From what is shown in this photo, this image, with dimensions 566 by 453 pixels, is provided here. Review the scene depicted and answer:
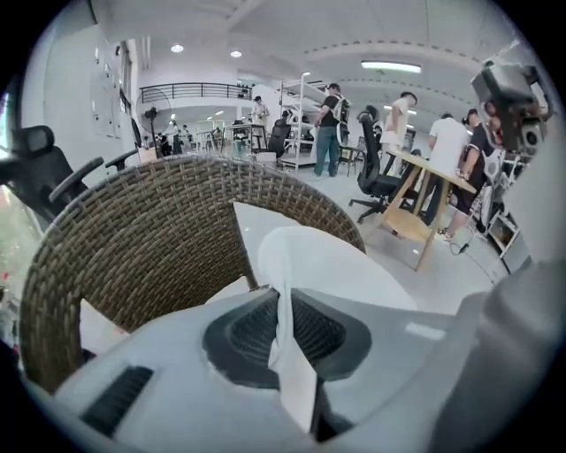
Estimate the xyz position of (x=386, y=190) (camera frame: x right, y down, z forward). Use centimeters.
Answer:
(94.7, -28.5, 102.5)

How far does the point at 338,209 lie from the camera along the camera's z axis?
26.8 centimetres

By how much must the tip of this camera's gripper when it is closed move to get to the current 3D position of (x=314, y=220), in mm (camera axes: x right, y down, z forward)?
(59, -55, 167)

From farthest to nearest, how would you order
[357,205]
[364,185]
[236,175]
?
[357,205] > [364,185] > [236,175]

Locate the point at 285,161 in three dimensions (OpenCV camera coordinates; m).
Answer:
(0.066, -1.488, 3.120)

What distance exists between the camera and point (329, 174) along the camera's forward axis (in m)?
2.779

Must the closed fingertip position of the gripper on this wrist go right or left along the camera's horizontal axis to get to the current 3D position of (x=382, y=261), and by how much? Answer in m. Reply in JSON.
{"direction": "right", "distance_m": 0.746}

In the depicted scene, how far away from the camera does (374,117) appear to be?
2.873 ft

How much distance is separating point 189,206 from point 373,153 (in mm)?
1367

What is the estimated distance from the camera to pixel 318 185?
2161 millimetres

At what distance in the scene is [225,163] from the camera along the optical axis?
21.0 centimetres

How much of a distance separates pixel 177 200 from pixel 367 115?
4.868 feet

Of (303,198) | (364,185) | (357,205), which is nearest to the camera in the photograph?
(303,198)

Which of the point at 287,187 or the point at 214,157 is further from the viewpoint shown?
the point at 287,187

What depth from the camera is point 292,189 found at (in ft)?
0.843

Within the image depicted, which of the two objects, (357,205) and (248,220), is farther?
(357,205)

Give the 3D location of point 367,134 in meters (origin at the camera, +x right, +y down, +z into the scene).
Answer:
(0.745, -0.771, 0.928)

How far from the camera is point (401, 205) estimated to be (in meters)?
1.539

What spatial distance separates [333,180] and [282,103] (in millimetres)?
2092

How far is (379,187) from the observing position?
1.047 metres

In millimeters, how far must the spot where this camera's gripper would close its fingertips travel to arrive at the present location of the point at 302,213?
181

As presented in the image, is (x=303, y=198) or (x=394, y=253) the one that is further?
(x=394, y=253)

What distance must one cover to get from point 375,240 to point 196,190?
4.259 ft

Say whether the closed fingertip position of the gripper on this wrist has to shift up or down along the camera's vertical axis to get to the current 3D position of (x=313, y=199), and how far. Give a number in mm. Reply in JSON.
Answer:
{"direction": "up", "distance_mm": 98}

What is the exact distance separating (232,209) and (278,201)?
0.090 meters

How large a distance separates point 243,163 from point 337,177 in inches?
113.37

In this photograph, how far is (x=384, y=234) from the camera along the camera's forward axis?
1.096m
